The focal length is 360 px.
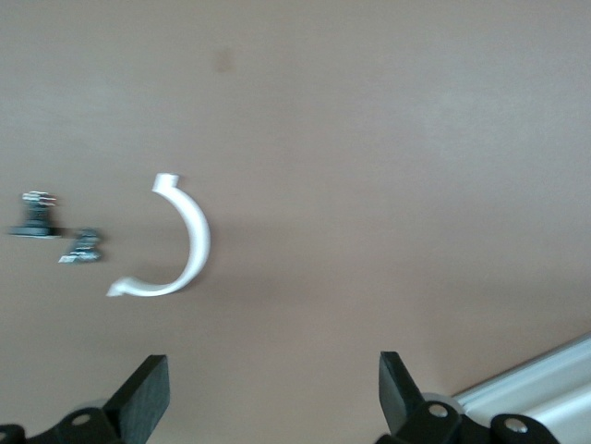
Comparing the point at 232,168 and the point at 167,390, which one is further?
the point at 232,168

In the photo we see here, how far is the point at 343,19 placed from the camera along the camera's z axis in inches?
17.27

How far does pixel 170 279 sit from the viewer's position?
52.2 cm

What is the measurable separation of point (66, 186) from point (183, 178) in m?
0.174

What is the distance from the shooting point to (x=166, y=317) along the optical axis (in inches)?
20.99

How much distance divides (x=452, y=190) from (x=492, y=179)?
51 mm

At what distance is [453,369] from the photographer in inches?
20.04

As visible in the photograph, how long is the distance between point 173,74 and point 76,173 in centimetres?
19.9

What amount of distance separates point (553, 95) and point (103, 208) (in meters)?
0.611

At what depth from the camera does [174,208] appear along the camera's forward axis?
0.502m

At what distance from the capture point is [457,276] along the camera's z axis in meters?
0.485

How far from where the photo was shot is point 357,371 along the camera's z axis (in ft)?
1.715

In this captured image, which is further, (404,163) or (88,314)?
(88,314)

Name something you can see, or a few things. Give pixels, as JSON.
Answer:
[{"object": "ring", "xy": [200, 239]}]

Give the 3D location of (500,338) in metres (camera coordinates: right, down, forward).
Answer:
(0.282, 0.156, 0.494)

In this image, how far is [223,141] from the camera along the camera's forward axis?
47.9 centimetres

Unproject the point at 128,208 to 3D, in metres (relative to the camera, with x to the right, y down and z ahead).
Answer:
(-0.241, -0.025, 0.507)
